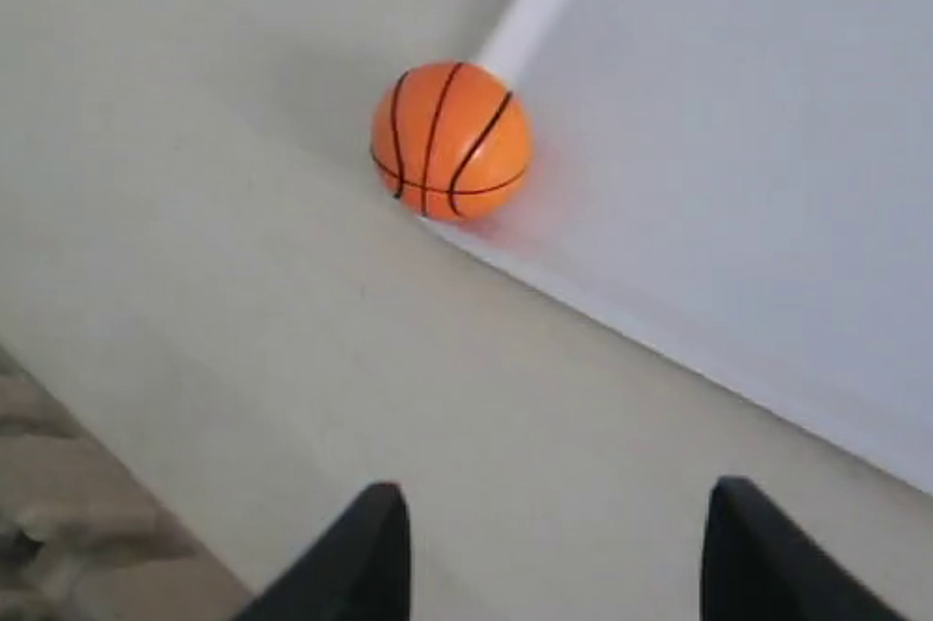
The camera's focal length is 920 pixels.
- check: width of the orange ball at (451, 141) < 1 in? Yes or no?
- No.
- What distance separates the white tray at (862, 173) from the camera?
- 12.8 in.
